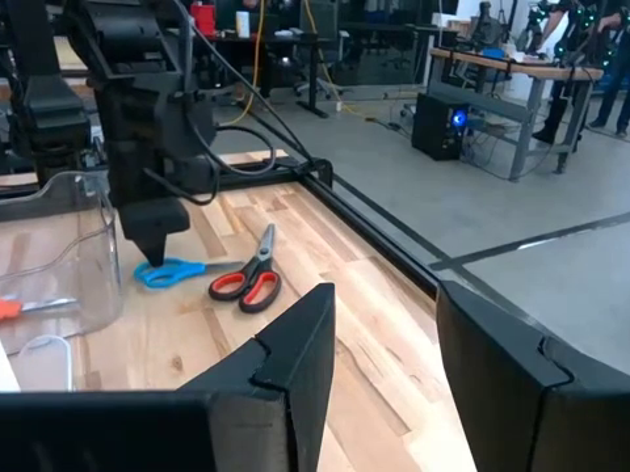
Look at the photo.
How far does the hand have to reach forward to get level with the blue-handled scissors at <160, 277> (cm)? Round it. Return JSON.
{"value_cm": 35}
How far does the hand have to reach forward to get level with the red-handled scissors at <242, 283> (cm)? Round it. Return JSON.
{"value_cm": 33}
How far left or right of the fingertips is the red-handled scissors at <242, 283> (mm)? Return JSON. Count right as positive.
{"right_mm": -137}
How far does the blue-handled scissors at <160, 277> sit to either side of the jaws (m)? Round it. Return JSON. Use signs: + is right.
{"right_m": -0.23}
